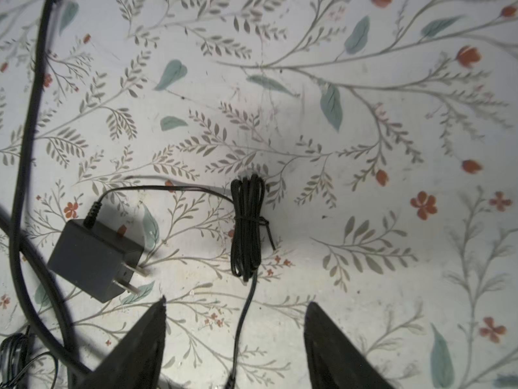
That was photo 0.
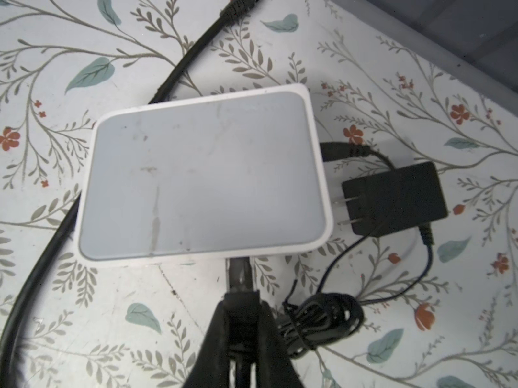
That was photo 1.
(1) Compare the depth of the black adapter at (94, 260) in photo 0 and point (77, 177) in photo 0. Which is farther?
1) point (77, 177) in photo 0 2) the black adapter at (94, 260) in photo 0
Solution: 1
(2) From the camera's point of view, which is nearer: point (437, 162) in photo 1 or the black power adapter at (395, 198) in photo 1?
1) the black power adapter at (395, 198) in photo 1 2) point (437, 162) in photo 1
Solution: 1
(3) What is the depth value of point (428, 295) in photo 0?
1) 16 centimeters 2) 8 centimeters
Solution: 1
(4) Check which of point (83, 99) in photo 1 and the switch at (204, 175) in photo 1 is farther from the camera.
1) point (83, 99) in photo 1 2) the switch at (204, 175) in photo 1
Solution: 1
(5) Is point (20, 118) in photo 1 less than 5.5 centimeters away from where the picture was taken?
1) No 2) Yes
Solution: 1
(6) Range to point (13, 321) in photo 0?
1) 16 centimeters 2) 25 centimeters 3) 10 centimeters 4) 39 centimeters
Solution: 1
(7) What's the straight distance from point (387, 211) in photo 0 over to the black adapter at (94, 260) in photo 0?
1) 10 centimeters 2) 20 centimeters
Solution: 2
